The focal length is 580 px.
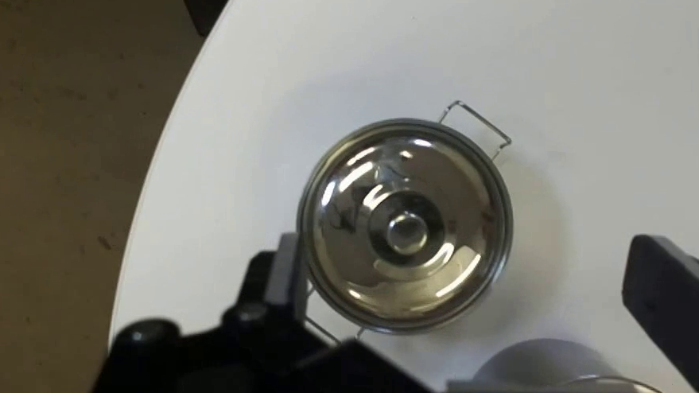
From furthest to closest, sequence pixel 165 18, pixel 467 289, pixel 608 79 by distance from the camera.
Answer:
pixel 165 18, pixel 608 79, pixel 467 289

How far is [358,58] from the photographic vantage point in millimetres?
308

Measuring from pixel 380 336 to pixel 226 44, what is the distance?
17.7 centimetres

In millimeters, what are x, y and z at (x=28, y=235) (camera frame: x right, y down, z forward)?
(-578, 71, 1056)

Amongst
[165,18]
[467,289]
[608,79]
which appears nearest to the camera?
[467,289]

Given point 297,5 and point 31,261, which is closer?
point 297,5

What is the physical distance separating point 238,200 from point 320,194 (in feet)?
0.192

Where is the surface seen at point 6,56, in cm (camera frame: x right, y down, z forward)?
(-60.7, -24.8, 103.7)

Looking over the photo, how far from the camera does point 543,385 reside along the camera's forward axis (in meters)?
0.276

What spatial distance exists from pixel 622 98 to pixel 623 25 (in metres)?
0.038

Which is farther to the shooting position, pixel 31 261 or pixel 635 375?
pixel 31 261

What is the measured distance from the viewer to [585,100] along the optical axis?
30.7 cm

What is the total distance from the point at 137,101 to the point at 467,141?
0.889m

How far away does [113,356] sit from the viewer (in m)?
0.102

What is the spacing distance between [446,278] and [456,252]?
0.013 meters

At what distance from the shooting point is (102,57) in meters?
1.032

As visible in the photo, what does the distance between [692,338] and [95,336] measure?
110.9cm

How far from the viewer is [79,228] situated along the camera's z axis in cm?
105.4

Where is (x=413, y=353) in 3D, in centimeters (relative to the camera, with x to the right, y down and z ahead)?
(3.5, 8.5, 31.7)

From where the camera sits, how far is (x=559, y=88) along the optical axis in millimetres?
307

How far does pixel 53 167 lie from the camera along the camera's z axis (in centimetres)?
104.6

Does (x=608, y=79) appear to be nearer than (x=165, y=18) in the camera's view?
Yes

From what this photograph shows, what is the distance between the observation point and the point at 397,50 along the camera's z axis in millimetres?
307
